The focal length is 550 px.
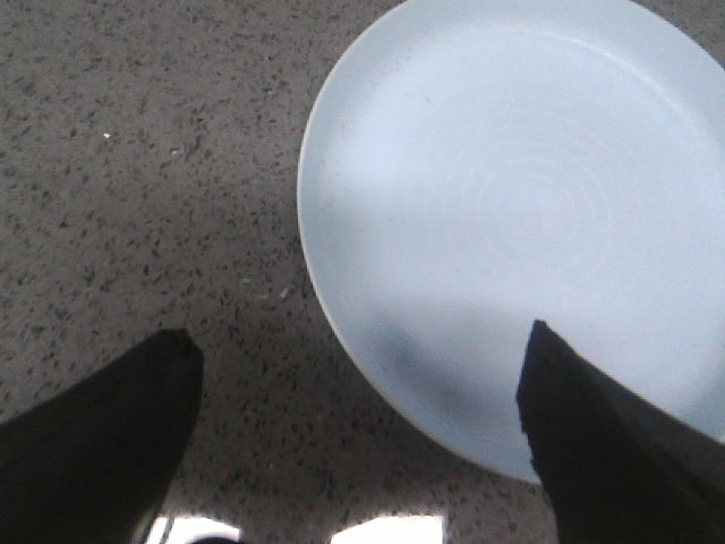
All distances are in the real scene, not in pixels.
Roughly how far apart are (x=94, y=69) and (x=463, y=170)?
14.4 centimetres

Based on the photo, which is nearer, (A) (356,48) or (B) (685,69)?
(A) (356,48)

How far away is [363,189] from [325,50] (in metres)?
0.06

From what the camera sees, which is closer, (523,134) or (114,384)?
(114,384)

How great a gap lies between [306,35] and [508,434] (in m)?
0.17

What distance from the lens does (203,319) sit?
189 millimetres

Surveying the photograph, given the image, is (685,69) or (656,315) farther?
(685,69)

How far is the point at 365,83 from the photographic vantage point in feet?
0.67

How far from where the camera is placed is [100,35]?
21.4 centimetres

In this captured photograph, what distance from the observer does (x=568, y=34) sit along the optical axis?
23.5cm

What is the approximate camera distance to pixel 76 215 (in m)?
0.19

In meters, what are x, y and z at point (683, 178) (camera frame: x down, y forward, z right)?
(-0.028, 0.229, 0.131)

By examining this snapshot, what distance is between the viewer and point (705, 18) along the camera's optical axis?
0.26 m

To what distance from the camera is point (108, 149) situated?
0.20 meters

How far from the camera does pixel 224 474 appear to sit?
17.7cm

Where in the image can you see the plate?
(522, 215)

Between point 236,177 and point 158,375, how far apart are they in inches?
4.83

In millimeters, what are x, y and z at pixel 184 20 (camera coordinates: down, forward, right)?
(-89, 220, -71)
